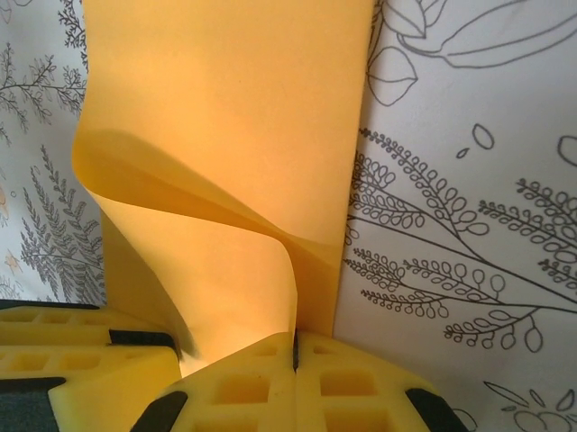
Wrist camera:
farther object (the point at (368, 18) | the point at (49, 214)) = point at (49, 214)
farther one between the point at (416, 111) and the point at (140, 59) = point at (140, 59)
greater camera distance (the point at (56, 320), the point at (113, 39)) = point at (56, 320)
